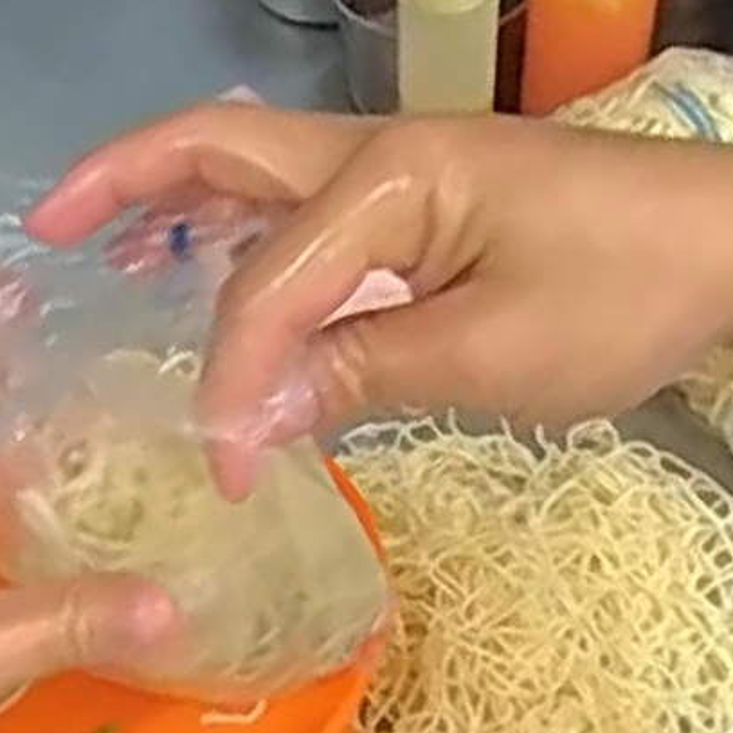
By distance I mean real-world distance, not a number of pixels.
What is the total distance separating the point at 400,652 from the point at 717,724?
0.432 ft

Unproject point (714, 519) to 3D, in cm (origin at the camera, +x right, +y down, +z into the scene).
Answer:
(15.4, 6.8, 63.2)

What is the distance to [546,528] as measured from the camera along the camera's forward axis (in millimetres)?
587

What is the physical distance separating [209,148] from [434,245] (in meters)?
0.064

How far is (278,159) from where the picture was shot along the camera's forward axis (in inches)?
12.52

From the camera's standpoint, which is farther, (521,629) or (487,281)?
(521,629)

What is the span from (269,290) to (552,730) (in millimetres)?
312

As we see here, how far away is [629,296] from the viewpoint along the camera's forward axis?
0.291 m

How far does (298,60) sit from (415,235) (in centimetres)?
67.6

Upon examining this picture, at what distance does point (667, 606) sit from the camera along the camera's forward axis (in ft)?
1.945

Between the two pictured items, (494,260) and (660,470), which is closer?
(494,260)

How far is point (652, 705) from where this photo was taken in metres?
0.547

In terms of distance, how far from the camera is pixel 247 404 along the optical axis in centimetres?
29.1

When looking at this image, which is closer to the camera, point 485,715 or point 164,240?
point 164,240

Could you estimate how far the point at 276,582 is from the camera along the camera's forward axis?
1.254ft

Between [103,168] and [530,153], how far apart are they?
10.2cm

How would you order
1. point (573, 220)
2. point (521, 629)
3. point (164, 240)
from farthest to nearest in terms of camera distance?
point (521, 629) > point (164, 240) > point (573, 220)

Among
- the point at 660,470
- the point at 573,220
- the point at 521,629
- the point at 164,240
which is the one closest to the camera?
the point at 573,220

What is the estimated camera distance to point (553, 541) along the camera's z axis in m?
0.582

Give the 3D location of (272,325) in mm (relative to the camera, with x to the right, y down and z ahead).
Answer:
(-20, -9, 289)

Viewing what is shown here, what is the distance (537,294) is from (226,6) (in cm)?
68.8

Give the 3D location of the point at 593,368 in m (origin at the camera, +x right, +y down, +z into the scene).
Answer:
(0.047, 0.000, 0.297)

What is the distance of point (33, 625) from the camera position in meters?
0.320
